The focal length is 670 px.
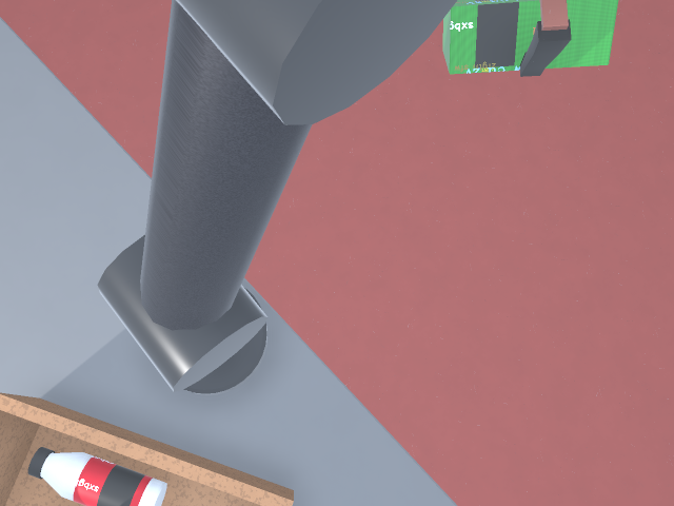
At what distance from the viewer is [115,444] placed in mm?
605

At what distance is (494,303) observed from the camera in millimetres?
1719

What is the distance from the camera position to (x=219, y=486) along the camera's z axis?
601 millimetres

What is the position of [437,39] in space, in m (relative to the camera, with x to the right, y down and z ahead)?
(0.284, -0.606, 1.911)

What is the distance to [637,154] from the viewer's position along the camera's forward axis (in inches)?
72.99

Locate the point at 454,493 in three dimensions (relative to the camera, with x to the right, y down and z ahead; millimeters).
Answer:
(276, 569, 1592)

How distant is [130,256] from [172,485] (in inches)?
12.18

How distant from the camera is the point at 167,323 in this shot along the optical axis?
50.5 cm

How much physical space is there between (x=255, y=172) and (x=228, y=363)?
42.9 centimetres

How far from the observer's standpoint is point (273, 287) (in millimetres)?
1693

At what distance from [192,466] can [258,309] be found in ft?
0.560

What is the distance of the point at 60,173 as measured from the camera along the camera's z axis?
2.608 feet

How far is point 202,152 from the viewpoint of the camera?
31.1 cm

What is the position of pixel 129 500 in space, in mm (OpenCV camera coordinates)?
(-209, 248, 657)

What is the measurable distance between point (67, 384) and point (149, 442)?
13.5cm

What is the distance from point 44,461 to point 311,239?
1115mm

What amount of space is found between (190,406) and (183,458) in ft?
0.342

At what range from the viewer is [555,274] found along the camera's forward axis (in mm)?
1750
